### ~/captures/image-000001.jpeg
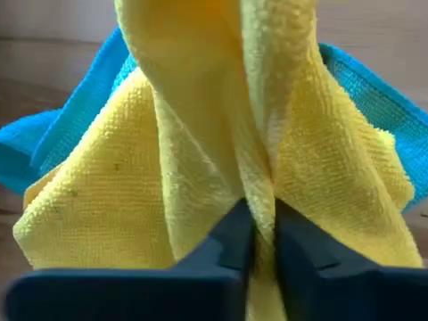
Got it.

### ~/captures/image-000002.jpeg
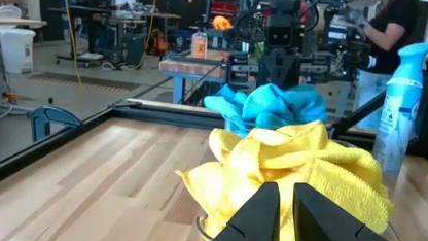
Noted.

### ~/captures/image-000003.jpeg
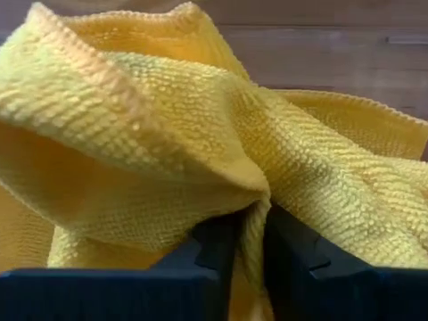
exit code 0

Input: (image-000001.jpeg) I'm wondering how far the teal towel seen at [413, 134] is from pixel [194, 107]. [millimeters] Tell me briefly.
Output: ~103 millimeters
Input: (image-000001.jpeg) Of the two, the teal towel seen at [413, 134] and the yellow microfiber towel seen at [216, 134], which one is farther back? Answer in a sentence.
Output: The more distant is the teal towel.
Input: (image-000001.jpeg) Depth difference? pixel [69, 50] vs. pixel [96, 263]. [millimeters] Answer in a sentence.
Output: Pixel [69, 50] is 55 millimeters farther back.
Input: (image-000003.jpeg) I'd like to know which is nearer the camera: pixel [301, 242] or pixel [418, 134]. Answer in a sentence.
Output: Pixel [301, 242] is closer to the camera.
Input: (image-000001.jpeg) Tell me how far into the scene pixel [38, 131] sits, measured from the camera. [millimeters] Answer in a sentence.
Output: I'd estimate 152 millimeters.
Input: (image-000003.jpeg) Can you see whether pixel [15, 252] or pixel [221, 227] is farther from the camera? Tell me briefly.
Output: Farther: pixel [15, 252]
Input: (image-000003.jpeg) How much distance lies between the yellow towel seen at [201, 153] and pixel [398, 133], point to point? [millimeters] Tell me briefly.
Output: Straight line: 79 millimeters.
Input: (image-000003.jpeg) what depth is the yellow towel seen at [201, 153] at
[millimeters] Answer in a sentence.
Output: The camera is 72 millimeters from the yellow towel seen at [201, 153].
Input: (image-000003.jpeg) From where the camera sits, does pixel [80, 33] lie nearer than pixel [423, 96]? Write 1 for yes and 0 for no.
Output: 1
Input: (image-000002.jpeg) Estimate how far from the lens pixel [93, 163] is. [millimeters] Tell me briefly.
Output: 565 millimeters, roughly.
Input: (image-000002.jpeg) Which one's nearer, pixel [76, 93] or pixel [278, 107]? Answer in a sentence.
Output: I'd say pixel [278, 107].
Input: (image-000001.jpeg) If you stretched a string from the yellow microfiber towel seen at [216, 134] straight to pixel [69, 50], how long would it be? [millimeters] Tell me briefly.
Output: roughly 124 millimeters
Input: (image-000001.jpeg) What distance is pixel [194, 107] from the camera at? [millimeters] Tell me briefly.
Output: 95 millimeters.
